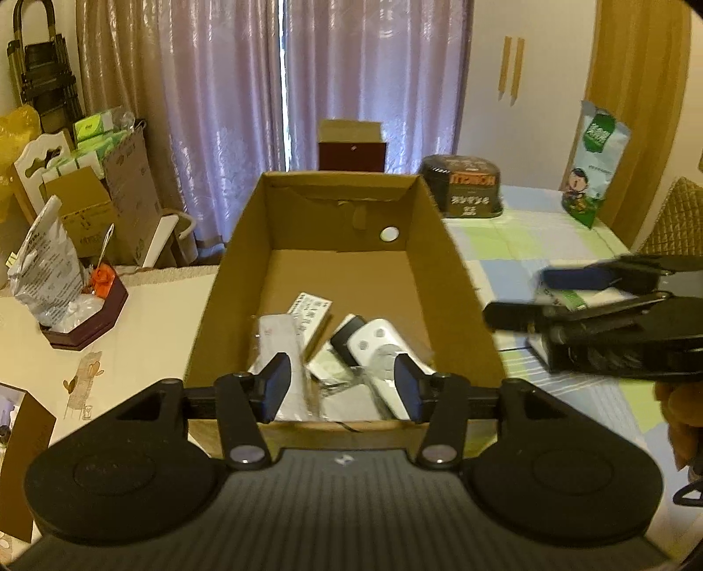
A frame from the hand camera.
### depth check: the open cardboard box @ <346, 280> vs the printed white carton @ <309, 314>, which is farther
The open cardboard box is the more distant one.

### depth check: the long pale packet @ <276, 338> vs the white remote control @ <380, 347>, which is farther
The long pale packet is the more distant one.

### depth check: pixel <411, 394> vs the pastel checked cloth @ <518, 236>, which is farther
The pastel checked cloth @ <518, 236> is the more distant one.

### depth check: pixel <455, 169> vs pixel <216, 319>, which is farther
Pixel <455, 169> is the more distant one.

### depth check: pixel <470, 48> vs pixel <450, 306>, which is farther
Pixel <470, 48> is the more distant one.

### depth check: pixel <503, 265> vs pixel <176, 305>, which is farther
Pixel <176, 305> is the more distant one.

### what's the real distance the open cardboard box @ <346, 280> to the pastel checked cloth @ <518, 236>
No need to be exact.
Roughly 350 millimeters in a straight line.

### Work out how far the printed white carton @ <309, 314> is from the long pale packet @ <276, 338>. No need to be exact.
My estimate is 55 millimeters.

